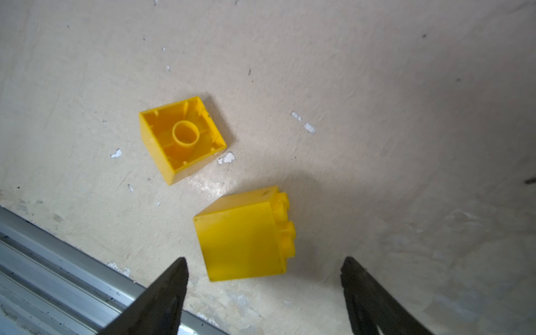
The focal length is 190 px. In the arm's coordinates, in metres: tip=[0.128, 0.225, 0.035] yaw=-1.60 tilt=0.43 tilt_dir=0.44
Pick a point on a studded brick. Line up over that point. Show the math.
Studded brick: pixel (243, 235)
Spot straight below the gripper: (263, 273)
Error right in the picture ≈ -0.007 m
Error up in the picture ≈ 0.022 m
Picture right, in the arm's axes = (cos(yaw), sin(yaw)) = (cos(-1.60), sin(-1.60)) = (-0.029, -1.000)
Picture up, in the arm's axes = (-sin(yaw), cos(yaw)) = (1.000, -0.029)
Move = error right · picture right + error up · picture up = -0.007 · (-0.029, -1.000) + 0.022 · (1.000, -0.029) = (0.022, 0.006) m
Goal = tip + move = (0.128, 0.225) + (0.022, 0.006) = (0.150, 0.231) m
Length of the move = √(0.022² + 0.006²) = 0.023 m
Lined up to begin with (within 0.02 m)? 0.023 ≥ 0.02, so no
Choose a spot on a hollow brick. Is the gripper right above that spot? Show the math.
Hollow brick: pixel (183, 138)
Spot straight below the gripper: (263, 273)
Error right in the picture ≈ -0.043 m
Error up in the picture ≈ 0.063 m
Picture right, in the arm's axes = (cos(yaw), sin(yaw)) = (cos(-1.60), sin(-1.60)) = (-0.029, -1.000)
Picture up, in the arm's axes = (-sin(yaw), cos(yaw)) = (1.000, -0.029)
Move = error right · picture right + error up · picture up = -0.043 · (-0.029, -1.000) + 0.063 · (1.000, -0.029) = (0.064, 0.041) m
Goal = tip + move = (0.128, 0.225) + (0.064, 0.041) = (0.192, 0.266) m
Length of the move = √(0.064² + 0.041²) = 0.076 m
Lined up (within 0.02 m)? 0.076 ≥ 0.02, so no
